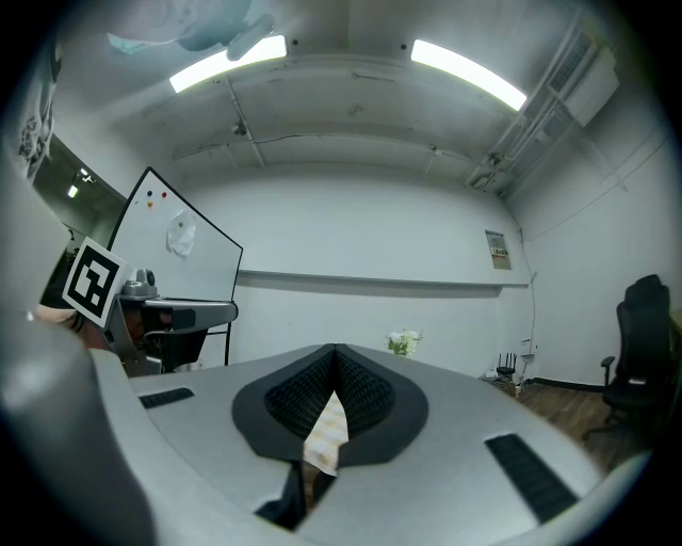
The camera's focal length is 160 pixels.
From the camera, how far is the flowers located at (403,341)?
approximately 603 millimetres

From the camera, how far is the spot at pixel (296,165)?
approximately 1983 millimetres

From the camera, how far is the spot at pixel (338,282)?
approximately 1682 millimetres

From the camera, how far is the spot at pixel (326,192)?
approximately 1832 millimetres

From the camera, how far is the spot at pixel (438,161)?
approximately 1776 millimetres

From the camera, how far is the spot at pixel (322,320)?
approximately 1566 millimetres

